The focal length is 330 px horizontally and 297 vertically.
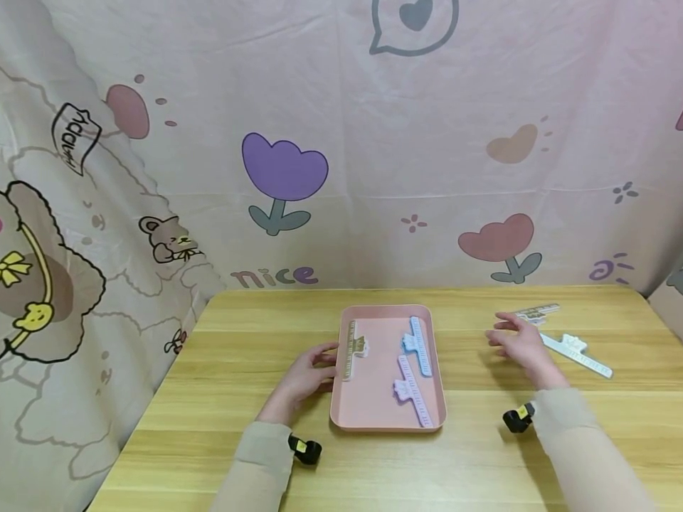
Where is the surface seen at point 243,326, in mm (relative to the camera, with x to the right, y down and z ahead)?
(-214, 173, 744)

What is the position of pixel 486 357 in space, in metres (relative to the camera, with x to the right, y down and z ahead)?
(0.278, 0.217, 0.615)

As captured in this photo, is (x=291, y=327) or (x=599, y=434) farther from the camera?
(x=291, y=327)

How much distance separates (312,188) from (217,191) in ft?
0.561

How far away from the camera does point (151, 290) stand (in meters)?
0.626

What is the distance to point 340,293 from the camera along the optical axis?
79.1 centimetres

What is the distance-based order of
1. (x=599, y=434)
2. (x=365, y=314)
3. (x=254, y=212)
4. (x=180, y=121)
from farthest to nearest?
(x=365, y=314)
(x=254, y=212)
(x=180, y=121)
(x=599, y=434)

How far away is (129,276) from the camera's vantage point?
584 mm

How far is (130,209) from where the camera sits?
0.609m

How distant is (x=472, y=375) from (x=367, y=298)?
0.918 ft

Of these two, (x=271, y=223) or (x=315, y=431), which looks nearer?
(x=315, y=431)

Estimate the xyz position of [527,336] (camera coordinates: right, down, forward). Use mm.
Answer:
(305, 148, 520)

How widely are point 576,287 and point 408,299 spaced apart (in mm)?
403

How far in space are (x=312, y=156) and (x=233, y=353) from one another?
0.462 m

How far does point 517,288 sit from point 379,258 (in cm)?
34.4

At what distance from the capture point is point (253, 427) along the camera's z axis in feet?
1.517

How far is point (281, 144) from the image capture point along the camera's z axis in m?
0.532

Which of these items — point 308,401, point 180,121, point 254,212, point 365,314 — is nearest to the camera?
point 180,121

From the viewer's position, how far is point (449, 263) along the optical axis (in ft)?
2.313

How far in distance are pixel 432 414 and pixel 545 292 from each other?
0.425 meters

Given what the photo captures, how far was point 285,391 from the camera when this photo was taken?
0.503 metres

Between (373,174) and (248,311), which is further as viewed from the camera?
(248,311)

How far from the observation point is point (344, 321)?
2.283ft
